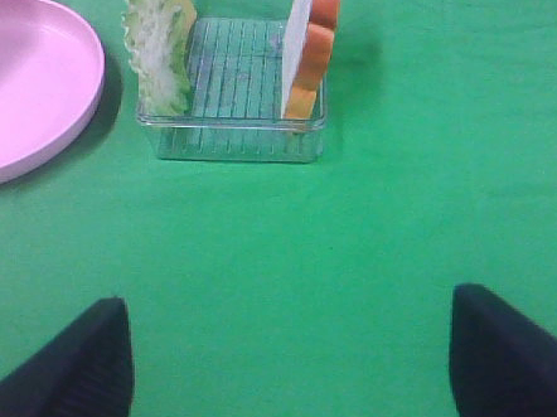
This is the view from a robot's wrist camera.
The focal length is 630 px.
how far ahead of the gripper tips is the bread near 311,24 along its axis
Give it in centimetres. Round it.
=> About 32cm, forward only.
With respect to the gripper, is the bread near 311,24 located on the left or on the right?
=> From what I can see, right.
